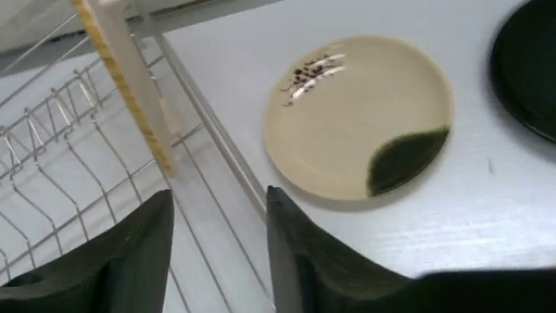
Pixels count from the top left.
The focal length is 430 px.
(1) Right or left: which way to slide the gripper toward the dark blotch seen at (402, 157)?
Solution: Right.
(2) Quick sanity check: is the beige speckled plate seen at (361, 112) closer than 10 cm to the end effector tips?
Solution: No.
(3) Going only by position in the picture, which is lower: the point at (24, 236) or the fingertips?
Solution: The point at (24, 236).
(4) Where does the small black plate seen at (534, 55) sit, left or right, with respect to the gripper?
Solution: Right.
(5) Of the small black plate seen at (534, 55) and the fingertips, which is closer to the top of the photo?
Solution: The small black plate seen at (534, 55).
